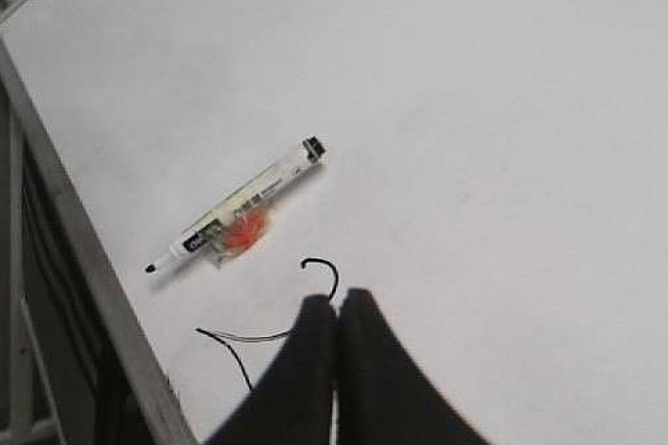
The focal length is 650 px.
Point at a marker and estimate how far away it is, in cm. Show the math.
Location: (294, 164)
Edge pixels: (147, 272), (322, 143)
Size in pixels = sqrt((322 - 147)^2 + (272 - 143)^2) = 217 px
Real size: about 13.9 cm
Depth = focal length * real size / size in pixels = 650 * 13.9 / 217 = 41.6 cm
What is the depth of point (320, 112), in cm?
45.4
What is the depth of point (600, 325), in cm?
28.9
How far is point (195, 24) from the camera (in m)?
0.59
